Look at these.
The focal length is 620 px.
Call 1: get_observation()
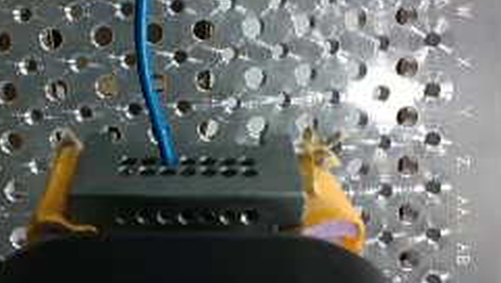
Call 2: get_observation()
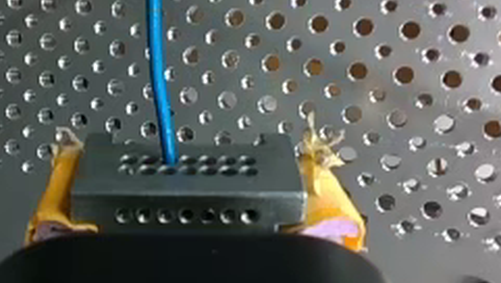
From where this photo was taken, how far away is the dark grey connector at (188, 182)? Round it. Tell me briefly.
Its depth is about 5 inches.
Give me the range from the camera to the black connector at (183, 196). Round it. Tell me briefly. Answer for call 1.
Somewhere near 4 inches.
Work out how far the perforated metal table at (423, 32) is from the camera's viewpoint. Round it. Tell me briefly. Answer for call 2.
I'd estimate 11 inches.
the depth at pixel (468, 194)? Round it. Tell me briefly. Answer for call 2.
I'd say 12 inches.
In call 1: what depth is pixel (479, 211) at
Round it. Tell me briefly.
Around 11 inches.
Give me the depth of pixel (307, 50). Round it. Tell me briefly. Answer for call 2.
The depth is 12 inches.
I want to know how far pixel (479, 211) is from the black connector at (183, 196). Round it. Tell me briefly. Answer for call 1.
Roughly 8 inches in a straight line.
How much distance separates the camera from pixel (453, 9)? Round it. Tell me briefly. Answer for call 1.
Depth: 10 inches.
